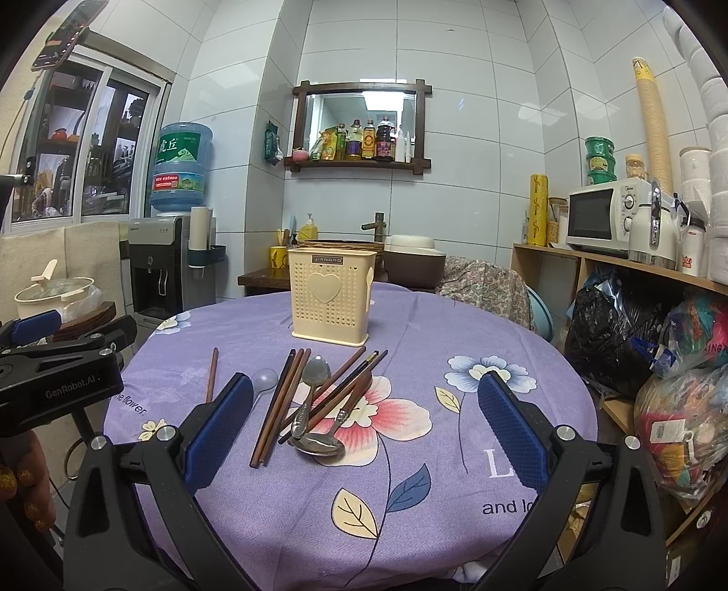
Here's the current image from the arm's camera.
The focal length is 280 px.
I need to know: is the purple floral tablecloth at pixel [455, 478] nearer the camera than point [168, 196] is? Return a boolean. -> true
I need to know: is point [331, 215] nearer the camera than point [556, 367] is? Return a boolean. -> false
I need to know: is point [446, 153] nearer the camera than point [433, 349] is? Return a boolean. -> false
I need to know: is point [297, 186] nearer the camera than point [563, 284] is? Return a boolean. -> false
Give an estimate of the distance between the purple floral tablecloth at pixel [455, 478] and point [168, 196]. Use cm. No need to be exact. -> Roughly 121 cm in a straight line.
